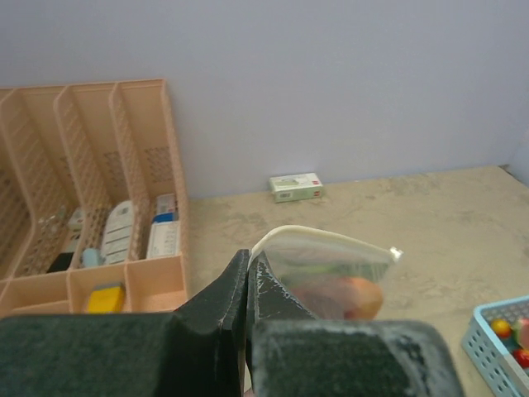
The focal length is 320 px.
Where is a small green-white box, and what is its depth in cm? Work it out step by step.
Position in the image: (295, 186)
Opposite edges: (271, 190), (322, 184)
Apparent span = √((322 - 271)² + (190 - 184)²) = 51 px
Real span ≈ 11.8 cm
Distance = focal length · real span / apparent span = 320 · 11.8 / 51 = 74.0 cm
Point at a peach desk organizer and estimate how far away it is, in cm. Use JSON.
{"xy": [83, 166], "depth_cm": 57.6}
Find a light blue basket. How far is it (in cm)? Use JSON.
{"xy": [496, 346], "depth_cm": 39.1}
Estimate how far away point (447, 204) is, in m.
0.73
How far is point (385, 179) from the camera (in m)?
0.81
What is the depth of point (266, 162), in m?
0.73
